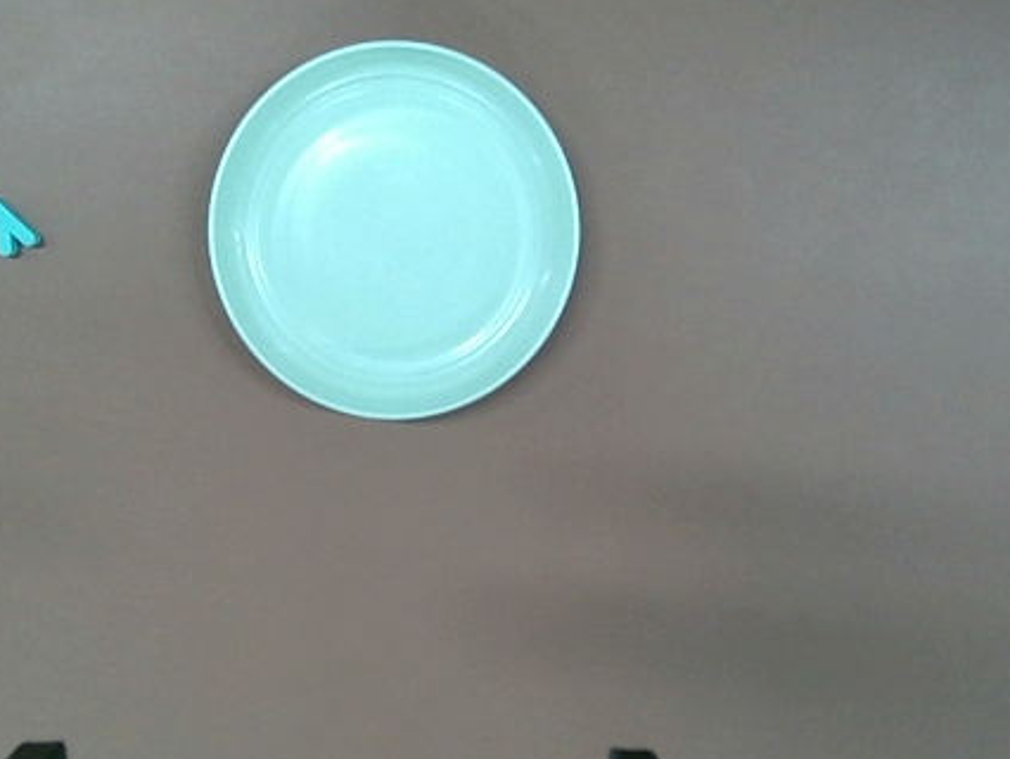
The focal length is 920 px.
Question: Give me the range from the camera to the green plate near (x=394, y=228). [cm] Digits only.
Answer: 50.9

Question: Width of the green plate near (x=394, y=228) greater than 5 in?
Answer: Yes

